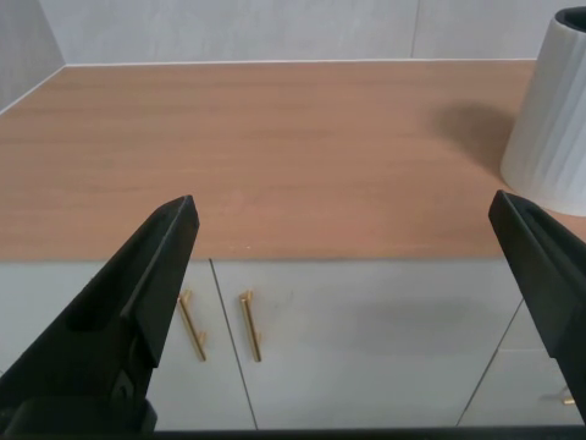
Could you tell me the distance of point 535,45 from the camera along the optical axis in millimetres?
807

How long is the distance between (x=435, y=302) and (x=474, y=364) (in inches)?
7.93

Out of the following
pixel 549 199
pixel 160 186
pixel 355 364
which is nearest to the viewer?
pixel 549 199

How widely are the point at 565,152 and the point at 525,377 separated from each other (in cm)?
42.0

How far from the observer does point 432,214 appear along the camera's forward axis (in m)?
0.451

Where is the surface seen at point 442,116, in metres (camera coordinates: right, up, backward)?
(0.244, 0.169, -0.636)

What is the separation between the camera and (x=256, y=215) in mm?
466

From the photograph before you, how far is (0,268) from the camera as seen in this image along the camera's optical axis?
474 mm

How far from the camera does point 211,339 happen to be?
0.574 meters

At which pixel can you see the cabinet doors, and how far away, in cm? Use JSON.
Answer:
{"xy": [353, 355], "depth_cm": 59.7}

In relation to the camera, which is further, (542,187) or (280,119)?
(280,119)

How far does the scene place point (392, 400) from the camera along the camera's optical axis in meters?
0.719

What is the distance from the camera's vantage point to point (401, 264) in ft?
1.433

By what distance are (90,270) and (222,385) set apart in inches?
13.55

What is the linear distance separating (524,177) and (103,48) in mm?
868

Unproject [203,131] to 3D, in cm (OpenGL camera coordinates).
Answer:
(-14.1, 14.0, -63.5)

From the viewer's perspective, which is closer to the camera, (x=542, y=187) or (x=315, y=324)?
(x=542, y=187)

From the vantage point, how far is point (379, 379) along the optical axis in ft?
2.143
